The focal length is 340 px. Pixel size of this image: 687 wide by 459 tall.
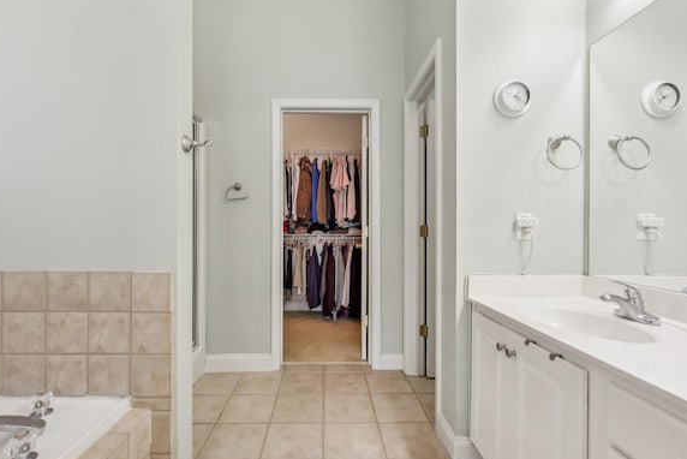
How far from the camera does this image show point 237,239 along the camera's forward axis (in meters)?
2.61

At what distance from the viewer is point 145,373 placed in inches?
46.1

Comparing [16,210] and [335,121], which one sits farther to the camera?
[335,121]

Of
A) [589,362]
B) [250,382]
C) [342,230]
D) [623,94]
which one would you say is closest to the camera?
[589,362]

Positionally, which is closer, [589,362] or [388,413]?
[589,362]

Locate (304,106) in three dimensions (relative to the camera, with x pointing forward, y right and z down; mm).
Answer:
(2630, -306, -945)

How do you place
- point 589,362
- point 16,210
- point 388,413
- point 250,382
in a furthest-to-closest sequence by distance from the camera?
point 250,382
point 388,413
point 16,210
point 589,362

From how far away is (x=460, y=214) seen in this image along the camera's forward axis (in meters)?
1.64

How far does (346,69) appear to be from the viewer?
2.67 m

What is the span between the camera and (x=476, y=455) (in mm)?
1602

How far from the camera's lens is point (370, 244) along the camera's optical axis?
268 cm

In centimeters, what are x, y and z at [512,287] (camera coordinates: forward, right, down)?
(164, 79, 28)

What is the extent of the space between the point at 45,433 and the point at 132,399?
24cm

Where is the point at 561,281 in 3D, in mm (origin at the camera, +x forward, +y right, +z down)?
(1671, 1033, 250)

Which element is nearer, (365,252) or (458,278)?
(458,278)

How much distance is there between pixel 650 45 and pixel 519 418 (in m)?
1.55

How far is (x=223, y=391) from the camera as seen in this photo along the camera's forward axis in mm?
2272

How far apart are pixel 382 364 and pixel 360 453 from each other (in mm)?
1024

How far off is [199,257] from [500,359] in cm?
207

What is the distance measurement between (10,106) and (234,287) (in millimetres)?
1728

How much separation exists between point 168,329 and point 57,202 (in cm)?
60

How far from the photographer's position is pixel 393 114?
8.83ft

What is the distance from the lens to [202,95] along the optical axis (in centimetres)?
259
